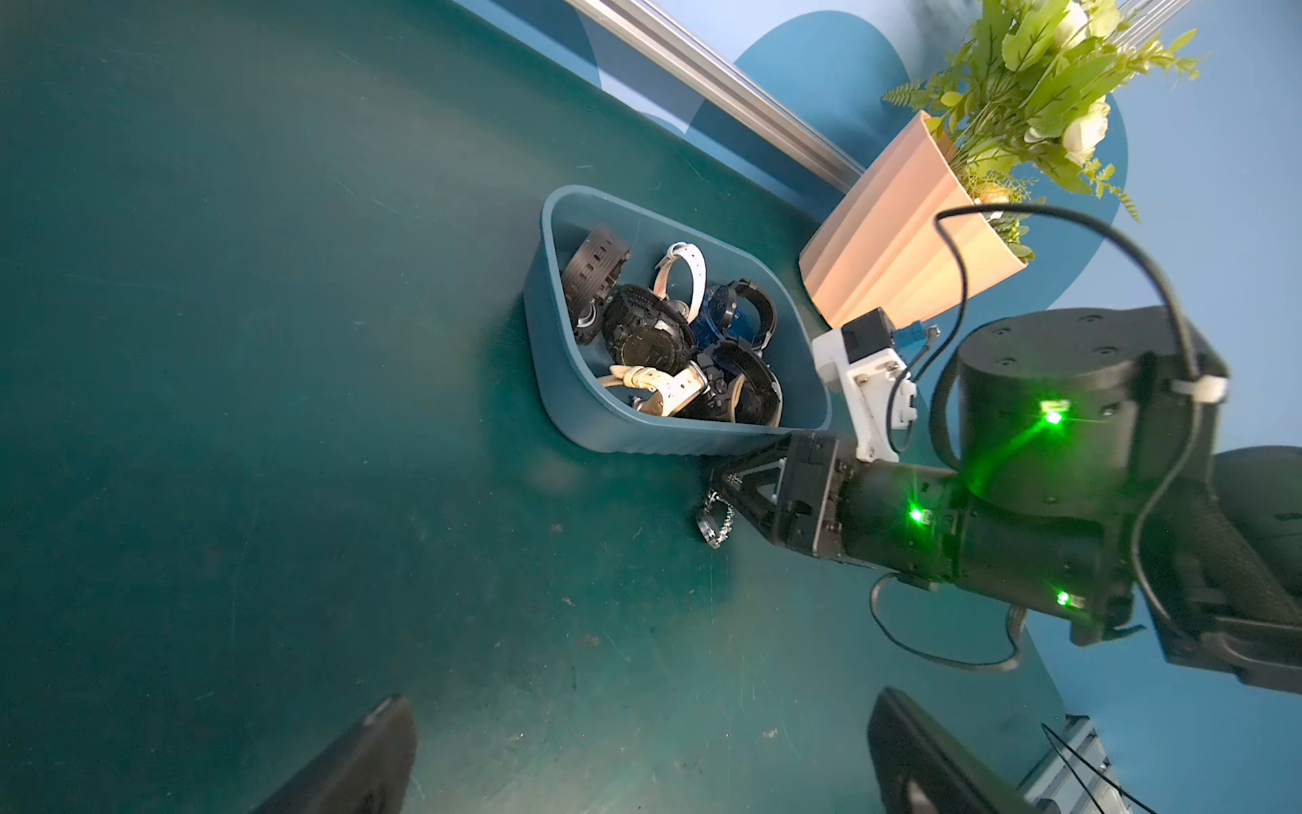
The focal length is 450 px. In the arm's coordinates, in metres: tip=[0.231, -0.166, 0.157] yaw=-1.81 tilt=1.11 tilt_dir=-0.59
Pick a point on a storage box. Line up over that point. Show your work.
Storage box: at (563, 394)
Going straight down, the gripper lands at: (454, 700)
Error right in the image ≈ 0.022 m
Error up in the image ≈ 0.140 m
Image right, in the arm's axes = (cos(yaw), sin(yaw)) = (cos(-1.81), sin(-1.81)) = (-0.237, -0.972)
Image up, in the arm's axes = (-sin(yaw), cos(yaw)) = (0.972, -0.237)
Move = error right × image right + error up × image up = 0.022 × (-0.237, -0.972) + 0.140 × (0.972, -0.237) = (0.131, -0.055) m
Goal = tip + move = (0.231, -0.166) + (0.131, -0.055) = (0.362, -0.221) m
Distance to move = √(0.131² + (-0.055)²) = 0.142 m
Already lined up (within 0.02 m)? 0.142 ≥ 0.02, so no
